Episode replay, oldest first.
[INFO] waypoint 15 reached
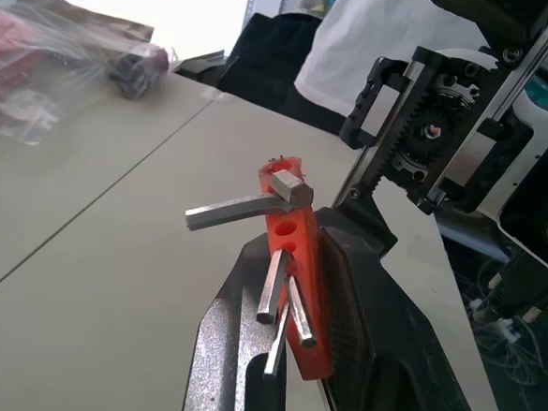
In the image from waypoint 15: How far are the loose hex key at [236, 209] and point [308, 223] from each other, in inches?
0.7 inches
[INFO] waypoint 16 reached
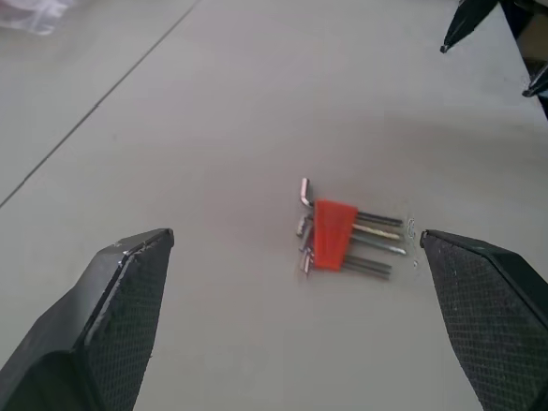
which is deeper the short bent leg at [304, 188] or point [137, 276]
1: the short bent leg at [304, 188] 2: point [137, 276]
1
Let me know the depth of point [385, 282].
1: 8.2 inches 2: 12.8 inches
1
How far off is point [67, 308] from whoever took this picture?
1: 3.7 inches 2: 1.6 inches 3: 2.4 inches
3
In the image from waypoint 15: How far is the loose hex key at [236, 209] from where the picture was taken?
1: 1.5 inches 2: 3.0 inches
2
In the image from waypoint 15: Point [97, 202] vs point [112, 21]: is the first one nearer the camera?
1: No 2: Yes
2
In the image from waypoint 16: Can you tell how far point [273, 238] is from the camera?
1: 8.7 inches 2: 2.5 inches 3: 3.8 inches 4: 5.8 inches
1
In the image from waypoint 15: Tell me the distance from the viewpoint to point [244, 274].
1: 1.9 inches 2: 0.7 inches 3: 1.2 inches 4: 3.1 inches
4
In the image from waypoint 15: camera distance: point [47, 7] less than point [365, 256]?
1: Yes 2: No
2
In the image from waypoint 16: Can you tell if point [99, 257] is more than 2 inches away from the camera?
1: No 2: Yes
2
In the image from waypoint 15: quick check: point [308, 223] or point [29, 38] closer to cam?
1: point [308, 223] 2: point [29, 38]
1
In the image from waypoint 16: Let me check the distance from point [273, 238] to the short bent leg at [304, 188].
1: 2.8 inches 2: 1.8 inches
2
